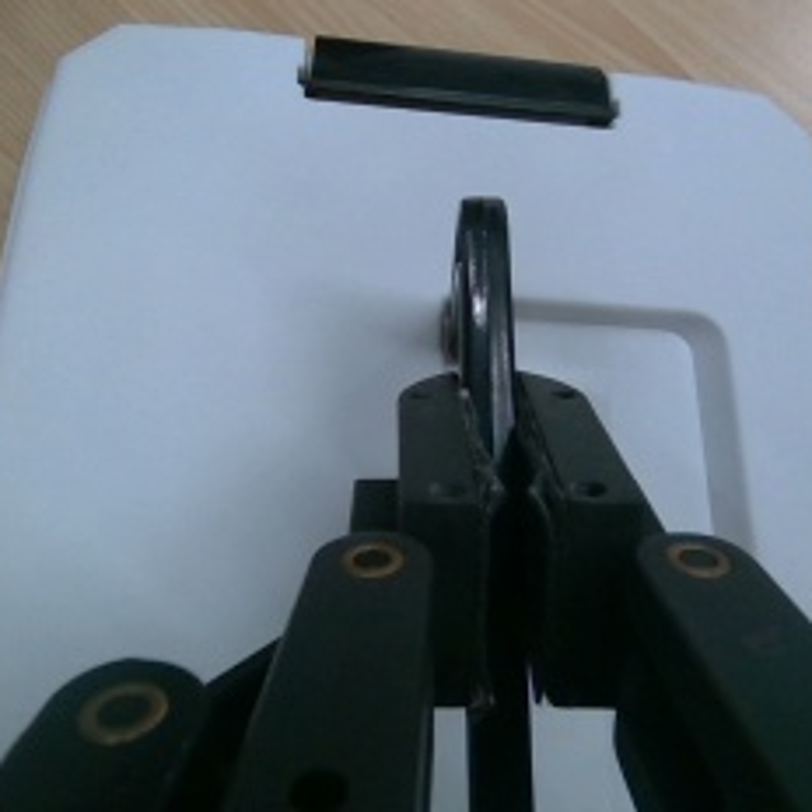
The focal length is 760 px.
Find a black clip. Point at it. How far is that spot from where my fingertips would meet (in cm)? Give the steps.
Where the fingertips would meet: at (478, 450), depth ≈ 11.2 cm
Black clip: at (460, 78), depth ≈ 16.5 cm
Ahead = object depth - fingertip depth = 16.5 - 11.2 = 5.3 cm
Right of the fingertips ≈ 0.0 cm
Down from the fingertips ≈ -7.7 cm
Straight-line distance = √(ahead² + right² + down²) = √(5.3² + 0.0² + (-7.7)²) = 9.3 cm
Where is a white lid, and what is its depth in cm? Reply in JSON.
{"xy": [208, 323], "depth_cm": 14.9}
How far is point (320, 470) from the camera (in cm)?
14.4
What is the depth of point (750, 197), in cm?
17.8
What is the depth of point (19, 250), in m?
0.15
